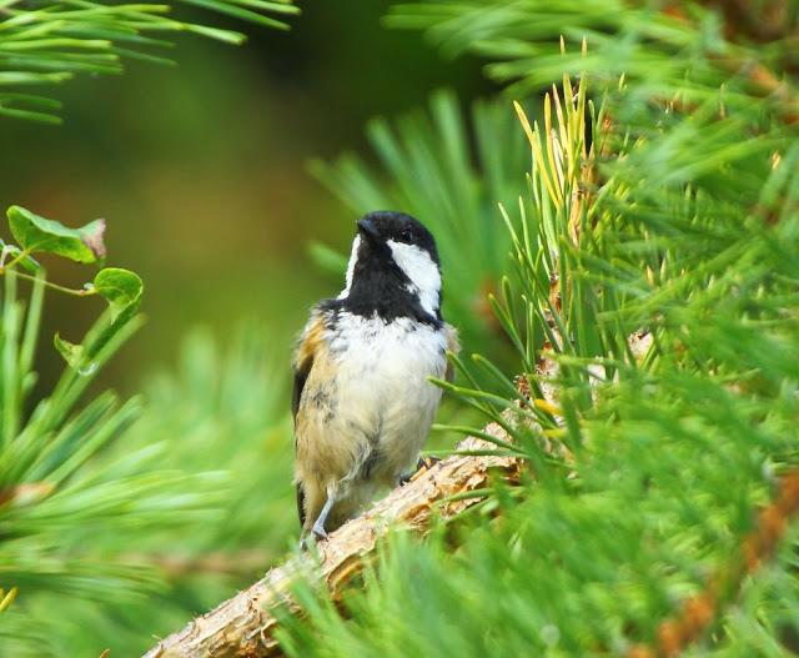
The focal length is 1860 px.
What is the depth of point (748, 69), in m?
0.44
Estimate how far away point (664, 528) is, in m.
0.44
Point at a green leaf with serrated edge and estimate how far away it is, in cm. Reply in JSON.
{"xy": [56, 236], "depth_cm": 51.1}
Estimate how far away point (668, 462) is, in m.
0.43
